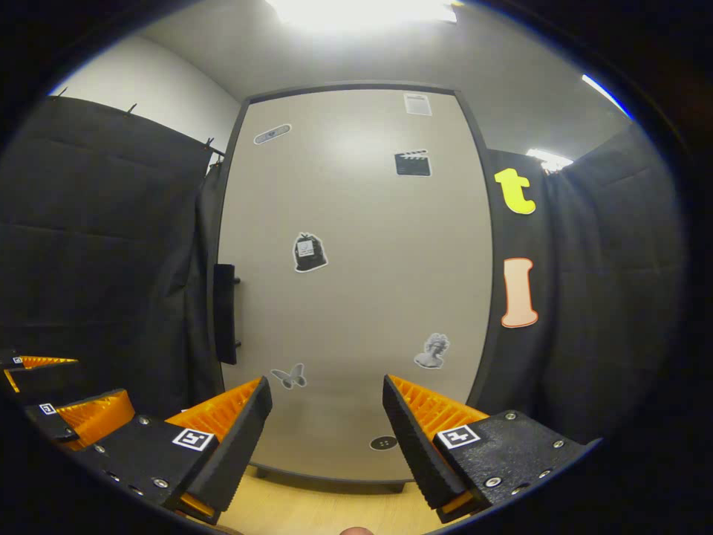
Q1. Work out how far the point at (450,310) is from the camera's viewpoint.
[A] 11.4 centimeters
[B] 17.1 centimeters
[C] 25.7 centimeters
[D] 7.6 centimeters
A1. C

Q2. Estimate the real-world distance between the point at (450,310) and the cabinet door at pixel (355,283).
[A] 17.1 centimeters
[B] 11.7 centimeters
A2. B

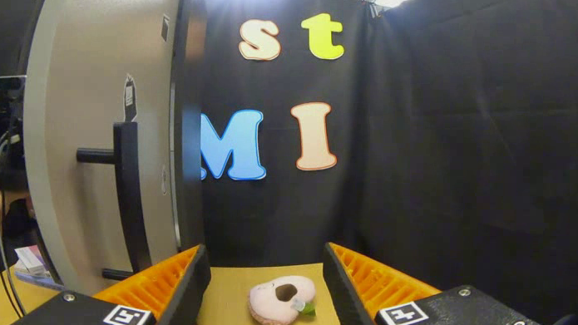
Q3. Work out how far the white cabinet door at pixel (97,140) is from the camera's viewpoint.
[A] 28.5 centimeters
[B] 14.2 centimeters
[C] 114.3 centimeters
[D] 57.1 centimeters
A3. B

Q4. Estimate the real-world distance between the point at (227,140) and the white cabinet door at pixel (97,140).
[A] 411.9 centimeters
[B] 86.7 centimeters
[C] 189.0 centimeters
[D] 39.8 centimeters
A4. B

